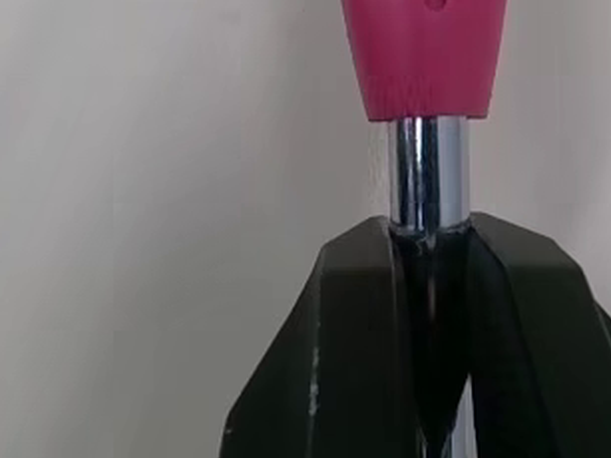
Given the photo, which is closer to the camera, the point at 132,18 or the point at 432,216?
the point at 432,216

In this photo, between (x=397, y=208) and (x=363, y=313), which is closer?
(x=363, y=313)

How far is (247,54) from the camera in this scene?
0.480 feet

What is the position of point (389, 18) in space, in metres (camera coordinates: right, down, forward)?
(0.010, -0.025, 0.089)

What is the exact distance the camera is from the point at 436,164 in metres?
0.090

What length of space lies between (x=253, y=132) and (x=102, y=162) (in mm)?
29

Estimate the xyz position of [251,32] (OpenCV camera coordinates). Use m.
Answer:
(-0.010, -0.037, 0.146)

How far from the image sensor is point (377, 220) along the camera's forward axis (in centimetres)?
9.2

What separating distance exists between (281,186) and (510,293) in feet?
0.255

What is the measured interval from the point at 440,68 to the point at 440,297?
1.04 inches

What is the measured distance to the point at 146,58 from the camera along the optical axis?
0.487 ft

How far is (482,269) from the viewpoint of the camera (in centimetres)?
7.9

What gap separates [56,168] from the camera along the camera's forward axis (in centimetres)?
15.0

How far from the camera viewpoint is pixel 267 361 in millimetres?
70

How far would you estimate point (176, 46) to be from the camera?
5.83 inches

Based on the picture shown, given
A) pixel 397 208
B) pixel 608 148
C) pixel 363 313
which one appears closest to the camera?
pixel 363 313

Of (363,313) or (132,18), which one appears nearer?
(363,313)

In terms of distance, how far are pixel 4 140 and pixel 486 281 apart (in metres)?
0.108

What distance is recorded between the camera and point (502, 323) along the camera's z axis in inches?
2.78

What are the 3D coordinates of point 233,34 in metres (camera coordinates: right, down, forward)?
(-0.013, -0.037, 0.147)

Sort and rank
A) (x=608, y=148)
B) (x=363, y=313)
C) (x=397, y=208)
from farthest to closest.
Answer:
1. (x=608, y=148)
2. (x=397, y=208)
3. (x=363, y=313)

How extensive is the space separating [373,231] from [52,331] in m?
0.083

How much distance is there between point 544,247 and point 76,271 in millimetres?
96
